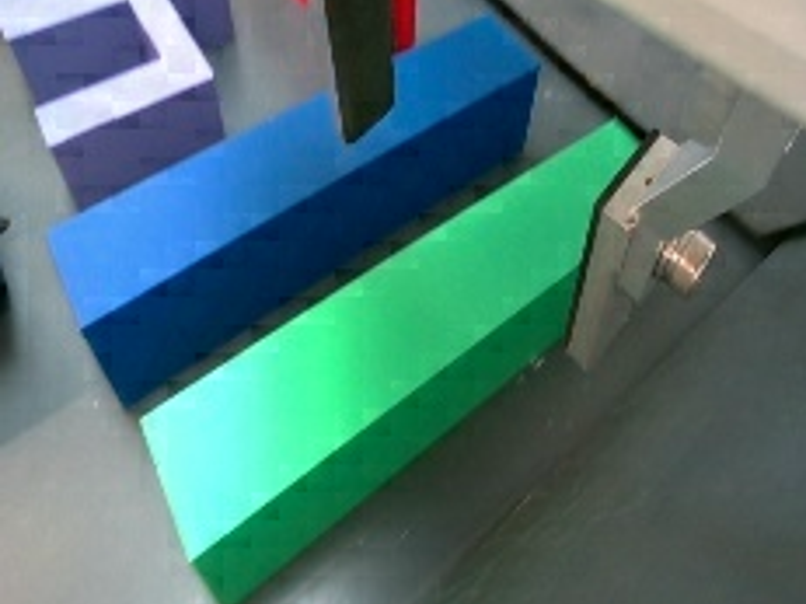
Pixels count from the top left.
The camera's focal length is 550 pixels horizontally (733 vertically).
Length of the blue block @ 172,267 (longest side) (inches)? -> ~7.6 inches
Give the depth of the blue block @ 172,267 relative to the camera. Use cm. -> ~17.8 centimetres
